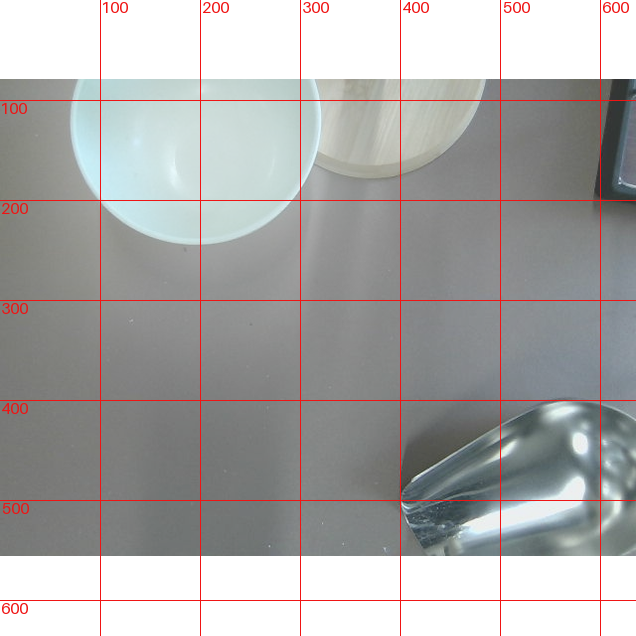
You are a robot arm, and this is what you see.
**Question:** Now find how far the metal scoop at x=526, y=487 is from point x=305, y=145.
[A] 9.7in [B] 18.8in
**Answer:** A

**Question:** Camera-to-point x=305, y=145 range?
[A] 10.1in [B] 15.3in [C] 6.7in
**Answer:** A

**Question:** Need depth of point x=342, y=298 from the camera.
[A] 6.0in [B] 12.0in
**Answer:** B

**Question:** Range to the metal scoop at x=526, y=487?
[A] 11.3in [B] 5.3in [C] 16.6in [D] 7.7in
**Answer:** A

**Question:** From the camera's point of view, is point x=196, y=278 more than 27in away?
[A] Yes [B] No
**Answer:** B

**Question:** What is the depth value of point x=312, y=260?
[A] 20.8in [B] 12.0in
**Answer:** B

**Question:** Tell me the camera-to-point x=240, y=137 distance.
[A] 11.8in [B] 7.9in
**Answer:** A

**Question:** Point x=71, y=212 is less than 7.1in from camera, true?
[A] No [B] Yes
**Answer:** A

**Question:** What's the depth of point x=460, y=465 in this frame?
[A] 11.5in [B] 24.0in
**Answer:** A

